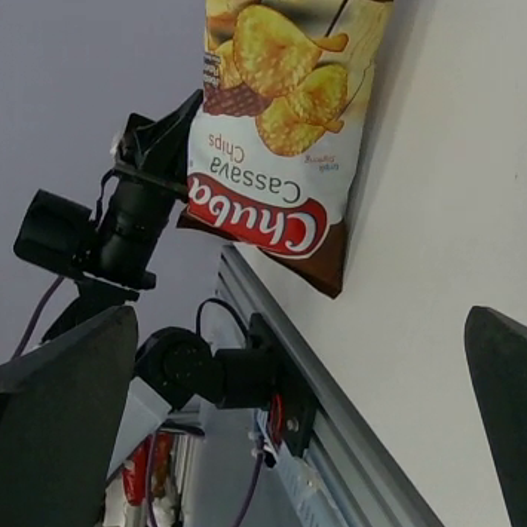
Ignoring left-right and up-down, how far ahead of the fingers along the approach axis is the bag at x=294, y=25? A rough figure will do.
12 inches
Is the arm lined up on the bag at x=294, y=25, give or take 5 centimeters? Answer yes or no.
no
